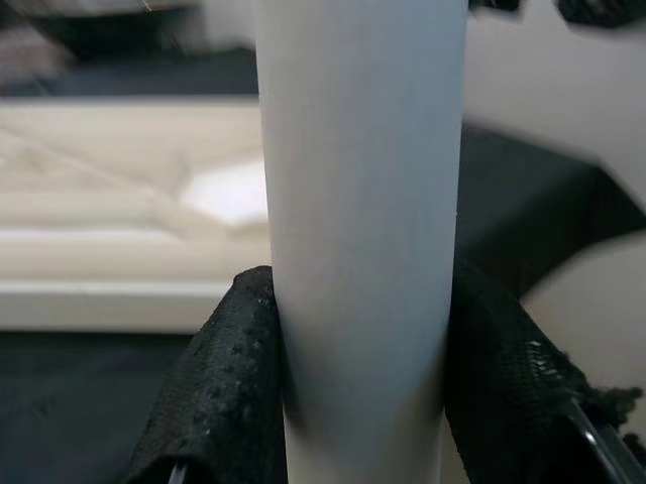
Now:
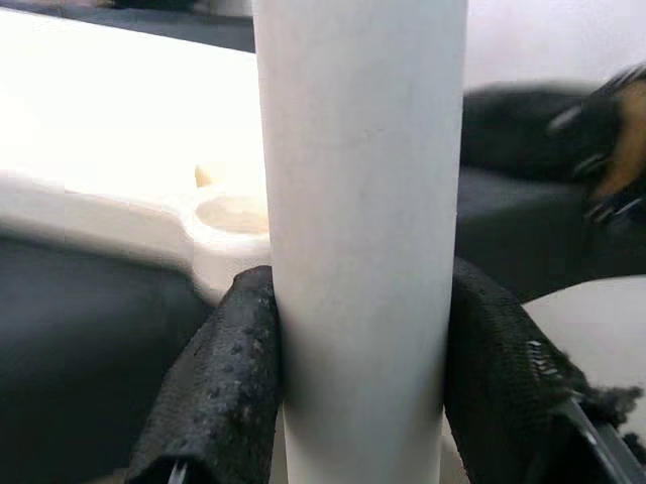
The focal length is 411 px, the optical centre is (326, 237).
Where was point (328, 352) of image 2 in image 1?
moved
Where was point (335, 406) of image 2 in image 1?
moved
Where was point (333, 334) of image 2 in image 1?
moved
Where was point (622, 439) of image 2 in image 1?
on the gripper
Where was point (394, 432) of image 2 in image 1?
moved
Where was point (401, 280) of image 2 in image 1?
moved
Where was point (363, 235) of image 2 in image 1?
moved
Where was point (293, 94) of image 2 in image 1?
moved
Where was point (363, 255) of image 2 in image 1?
moved
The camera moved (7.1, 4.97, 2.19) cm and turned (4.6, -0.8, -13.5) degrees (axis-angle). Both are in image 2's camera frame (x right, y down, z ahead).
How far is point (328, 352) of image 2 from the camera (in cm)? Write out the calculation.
Match in image 1: it moved, so can't triangulate
Depth ≈ 7.0 cm
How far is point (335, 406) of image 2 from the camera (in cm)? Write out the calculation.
Match in image 1: it moved, so can't triangulate
Depth ≈ 7.4 cm
